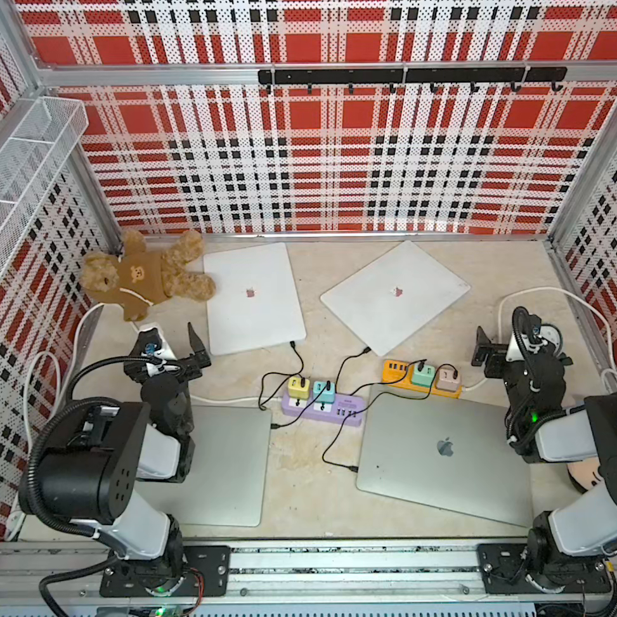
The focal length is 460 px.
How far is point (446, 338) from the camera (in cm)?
104.8
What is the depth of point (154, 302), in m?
1.070
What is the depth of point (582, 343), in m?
1.041
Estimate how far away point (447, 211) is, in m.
1.248
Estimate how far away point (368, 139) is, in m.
1.063
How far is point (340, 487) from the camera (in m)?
0.840
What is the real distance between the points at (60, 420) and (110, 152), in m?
0.764
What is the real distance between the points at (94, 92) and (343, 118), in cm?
52.1
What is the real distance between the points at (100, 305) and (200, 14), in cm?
66.8
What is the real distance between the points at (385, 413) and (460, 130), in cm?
64.4
